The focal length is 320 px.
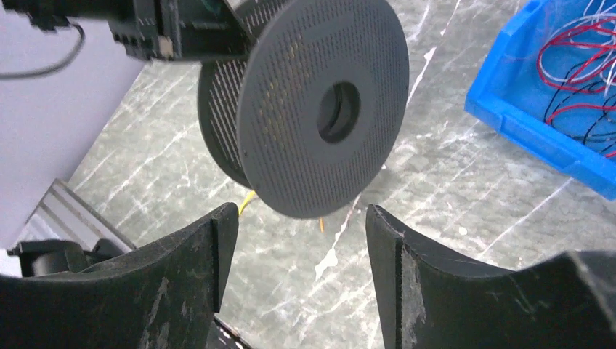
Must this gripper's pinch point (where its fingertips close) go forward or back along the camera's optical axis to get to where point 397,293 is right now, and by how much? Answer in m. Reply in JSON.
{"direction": "back", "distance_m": 0.056}

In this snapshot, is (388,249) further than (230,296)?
No

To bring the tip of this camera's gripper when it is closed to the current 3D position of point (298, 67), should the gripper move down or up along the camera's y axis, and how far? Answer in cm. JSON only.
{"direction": "up", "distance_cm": 9.3}

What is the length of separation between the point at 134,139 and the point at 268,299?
377mm

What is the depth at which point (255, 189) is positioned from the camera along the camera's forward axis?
23.7cm

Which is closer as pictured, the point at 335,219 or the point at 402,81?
the point at 402,81

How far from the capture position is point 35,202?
22.58 inches

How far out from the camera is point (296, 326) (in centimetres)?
35.2

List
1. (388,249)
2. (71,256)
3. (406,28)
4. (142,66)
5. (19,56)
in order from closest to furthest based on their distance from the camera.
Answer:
(388,249)
(71,256)
(406,28)
(19,56)
(142,66)

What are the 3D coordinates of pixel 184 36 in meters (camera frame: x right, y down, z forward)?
(-0.086, -0.091, 0.209)

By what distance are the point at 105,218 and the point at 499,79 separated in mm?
585

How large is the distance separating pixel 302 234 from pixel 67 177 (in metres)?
0.49

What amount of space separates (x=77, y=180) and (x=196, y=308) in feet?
2.01

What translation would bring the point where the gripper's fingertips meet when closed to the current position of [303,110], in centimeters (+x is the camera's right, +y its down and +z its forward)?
(-0.2, -6.6, 9.1)

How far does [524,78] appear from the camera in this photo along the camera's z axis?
0.35 m

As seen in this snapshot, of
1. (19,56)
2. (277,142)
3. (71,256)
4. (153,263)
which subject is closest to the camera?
(153,263)

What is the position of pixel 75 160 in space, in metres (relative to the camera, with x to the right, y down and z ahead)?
(-0.452, -0.024, 0.591)

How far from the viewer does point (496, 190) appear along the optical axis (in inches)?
12.96

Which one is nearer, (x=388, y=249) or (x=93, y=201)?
(x=388, y=249)

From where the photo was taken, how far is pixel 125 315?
60mm

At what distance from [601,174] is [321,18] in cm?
25.8

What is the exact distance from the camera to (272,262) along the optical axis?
1.269ft

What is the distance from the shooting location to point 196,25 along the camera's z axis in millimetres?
215

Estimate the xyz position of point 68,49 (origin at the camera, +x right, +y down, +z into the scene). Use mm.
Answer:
(-407, -205, 517)

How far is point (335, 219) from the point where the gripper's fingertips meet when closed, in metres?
0.23

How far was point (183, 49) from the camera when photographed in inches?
8.20

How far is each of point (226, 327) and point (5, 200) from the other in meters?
0.47
